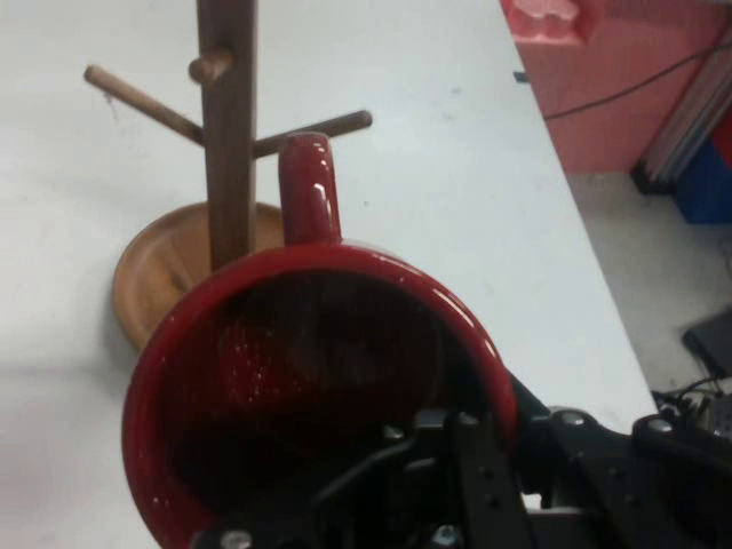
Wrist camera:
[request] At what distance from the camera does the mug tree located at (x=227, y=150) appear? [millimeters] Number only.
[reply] 341
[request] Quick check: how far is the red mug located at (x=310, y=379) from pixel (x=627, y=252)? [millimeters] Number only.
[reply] 1279
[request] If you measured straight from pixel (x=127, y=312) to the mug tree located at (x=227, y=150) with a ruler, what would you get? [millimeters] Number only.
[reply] 141
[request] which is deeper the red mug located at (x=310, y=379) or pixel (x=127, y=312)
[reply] pixel (x=127, y=312)
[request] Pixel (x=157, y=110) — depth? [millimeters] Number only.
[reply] 333
